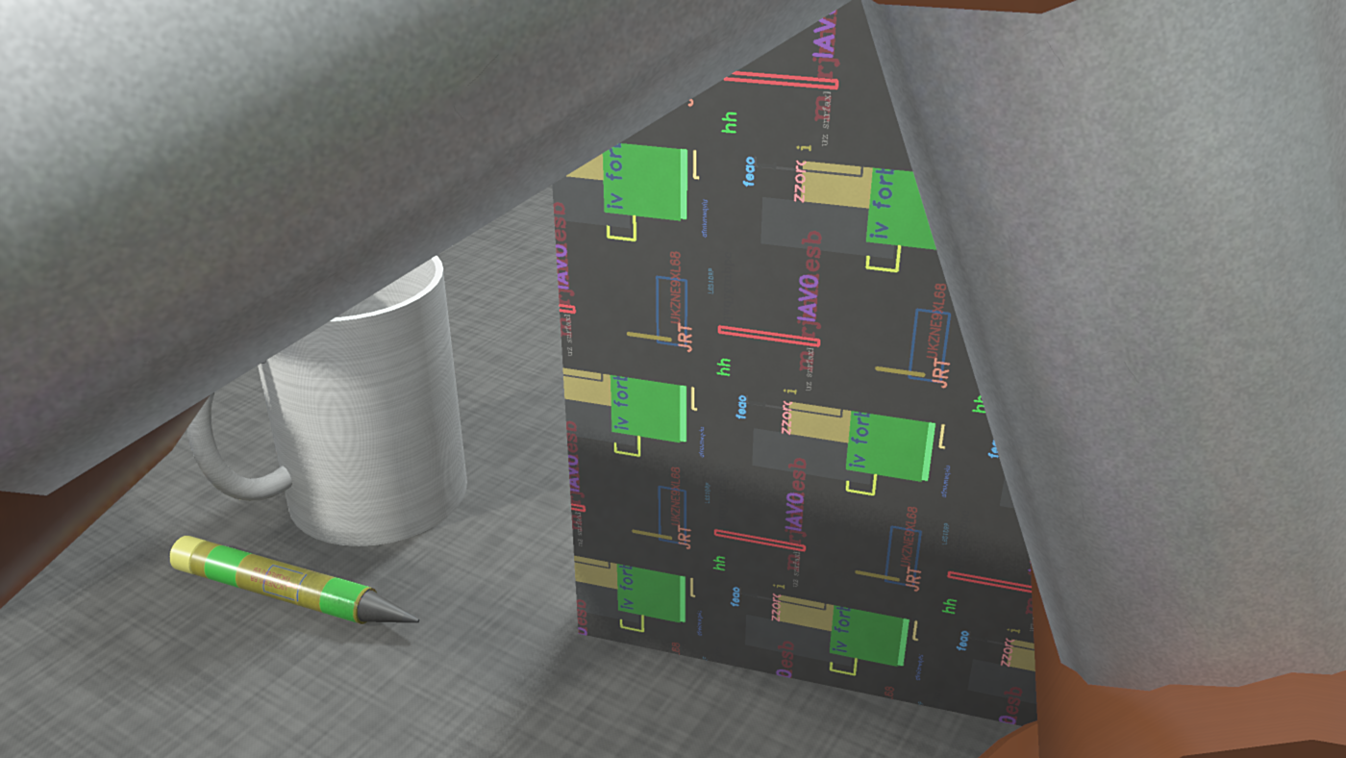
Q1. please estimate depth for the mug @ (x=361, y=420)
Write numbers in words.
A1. Nineteen inches.

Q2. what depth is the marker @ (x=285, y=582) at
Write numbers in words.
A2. Nineteen inches.

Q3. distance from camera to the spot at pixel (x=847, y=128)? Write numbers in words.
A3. Thirteen inches.

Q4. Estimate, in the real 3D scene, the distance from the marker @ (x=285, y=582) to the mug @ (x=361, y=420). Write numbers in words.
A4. Three inches.

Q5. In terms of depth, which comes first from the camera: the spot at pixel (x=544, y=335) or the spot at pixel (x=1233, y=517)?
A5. The spot at pixel (x=1233, y=517).

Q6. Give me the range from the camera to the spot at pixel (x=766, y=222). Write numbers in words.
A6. Fourteen inches.

